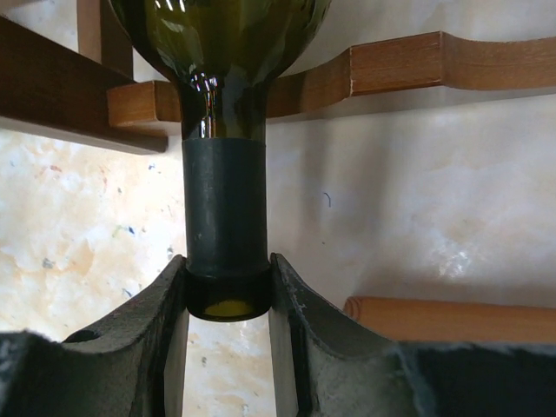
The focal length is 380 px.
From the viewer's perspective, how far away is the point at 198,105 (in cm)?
11.2

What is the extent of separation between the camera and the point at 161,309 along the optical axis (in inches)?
3.37

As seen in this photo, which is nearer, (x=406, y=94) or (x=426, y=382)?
(x=426, y=382)

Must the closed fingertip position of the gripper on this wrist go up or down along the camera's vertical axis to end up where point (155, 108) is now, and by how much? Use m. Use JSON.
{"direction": "up", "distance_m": 0.059}

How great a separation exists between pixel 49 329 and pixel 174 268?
144 mm

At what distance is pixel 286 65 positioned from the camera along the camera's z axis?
0.118 m

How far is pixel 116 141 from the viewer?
0.147m

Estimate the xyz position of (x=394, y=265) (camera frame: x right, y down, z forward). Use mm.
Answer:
(47, 23, 159)

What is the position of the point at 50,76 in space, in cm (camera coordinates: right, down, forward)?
(-7.5, -4.4, 11.6)

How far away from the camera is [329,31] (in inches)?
6.41

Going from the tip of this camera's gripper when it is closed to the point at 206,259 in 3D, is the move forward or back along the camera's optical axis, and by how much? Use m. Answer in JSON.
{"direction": "back", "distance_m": 0.030}

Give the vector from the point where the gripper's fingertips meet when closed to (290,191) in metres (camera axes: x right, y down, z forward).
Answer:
(0.023, -0.029, 0.021)

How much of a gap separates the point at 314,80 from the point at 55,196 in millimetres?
161

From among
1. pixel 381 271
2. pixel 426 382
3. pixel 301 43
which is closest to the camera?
pixel 426 382

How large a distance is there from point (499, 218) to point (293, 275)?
0.282ft

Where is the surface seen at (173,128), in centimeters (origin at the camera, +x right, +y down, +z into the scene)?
(-4.4, -3.4, 15.5)

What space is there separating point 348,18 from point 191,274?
0.404ft

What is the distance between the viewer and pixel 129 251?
192 millimetres

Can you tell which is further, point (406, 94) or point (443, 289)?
point (443, 289)

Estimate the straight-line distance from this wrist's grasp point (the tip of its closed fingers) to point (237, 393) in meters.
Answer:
0.066

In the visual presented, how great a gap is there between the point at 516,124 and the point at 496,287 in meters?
0.061

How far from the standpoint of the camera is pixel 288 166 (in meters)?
0.169

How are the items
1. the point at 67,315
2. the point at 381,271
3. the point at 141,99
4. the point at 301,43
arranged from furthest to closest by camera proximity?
the point at 67,315
the point at 381,271
the point at 141,99
the point at 301,43

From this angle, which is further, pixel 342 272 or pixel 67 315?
pixel 67 315

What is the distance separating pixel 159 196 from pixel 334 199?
0.087 metres

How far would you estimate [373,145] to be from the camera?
0.159 meters

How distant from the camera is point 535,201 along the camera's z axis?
0.146m
